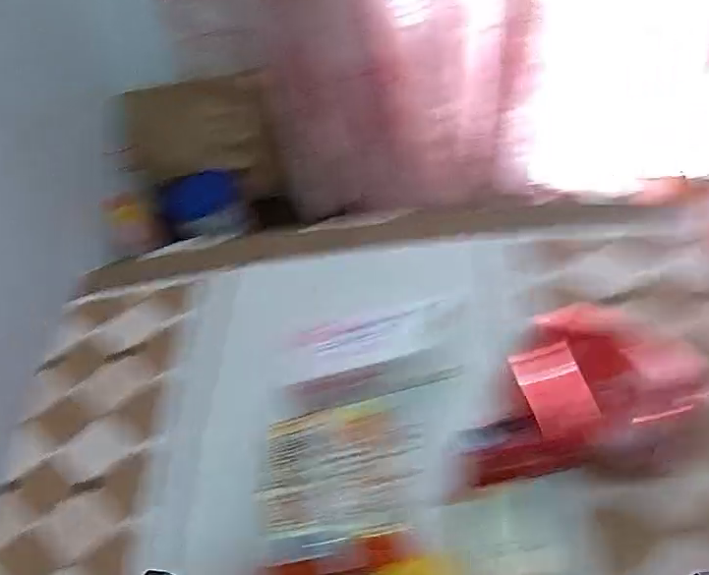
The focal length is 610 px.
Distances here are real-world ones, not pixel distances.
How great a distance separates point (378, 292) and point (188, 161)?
0.823 meters

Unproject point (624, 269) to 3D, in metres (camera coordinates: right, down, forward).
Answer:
(0.197, -0.018, 0.414)

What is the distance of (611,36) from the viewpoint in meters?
0.890

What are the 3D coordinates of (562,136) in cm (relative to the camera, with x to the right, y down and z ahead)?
(36.6, -28.6, 103.0)

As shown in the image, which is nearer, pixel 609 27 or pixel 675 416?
pixel 675 416

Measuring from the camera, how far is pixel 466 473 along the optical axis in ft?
1.054

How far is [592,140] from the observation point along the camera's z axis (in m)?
1.035

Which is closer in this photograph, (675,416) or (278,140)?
(675,416)

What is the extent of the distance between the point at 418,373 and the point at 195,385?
160 mm

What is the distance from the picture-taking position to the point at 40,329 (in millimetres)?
874

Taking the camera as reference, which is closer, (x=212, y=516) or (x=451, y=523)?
(x=451, y=523)

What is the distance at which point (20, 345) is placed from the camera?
82.4 cm

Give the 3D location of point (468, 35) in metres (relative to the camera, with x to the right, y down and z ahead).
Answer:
(0.168, -0.407, 0.896)

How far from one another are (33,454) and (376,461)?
268mm

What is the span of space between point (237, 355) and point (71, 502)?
0.159 metres

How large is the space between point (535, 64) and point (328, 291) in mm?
670

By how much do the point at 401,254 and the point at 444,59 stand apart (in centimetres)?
57.5

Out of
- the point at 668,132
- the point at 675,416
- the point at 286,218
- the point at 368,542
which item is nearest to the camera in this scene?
the point at 675,416

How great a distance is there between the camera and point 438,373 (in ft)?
1.245

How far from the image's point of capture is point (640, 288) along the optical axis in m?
0.397

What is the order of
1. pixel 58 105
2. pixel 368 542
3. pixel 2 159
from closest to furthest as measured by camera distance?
pixel 368 542
pixel 2 159
pixel 58 105

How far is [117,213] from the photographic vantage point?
108.1 centimetres

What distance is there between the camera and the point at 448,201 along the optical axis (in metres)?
1.100
